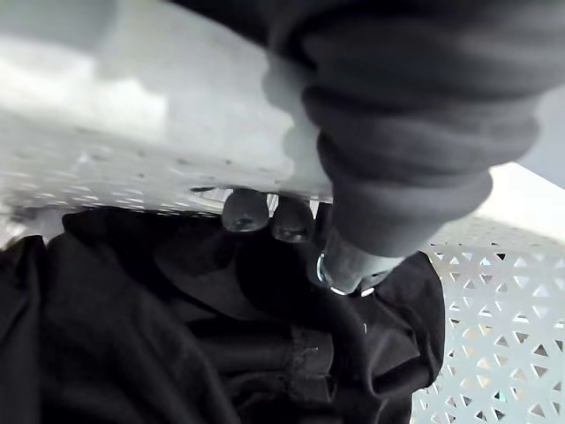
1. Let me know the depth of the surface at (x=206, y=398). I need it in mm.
116 millimeters
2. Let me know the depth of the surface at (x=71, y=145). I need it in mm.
62 millimeters
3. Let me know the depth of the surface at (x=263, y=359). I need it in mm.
137 millimeters
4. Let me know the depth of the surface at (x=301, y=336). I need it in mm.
144 millimeters
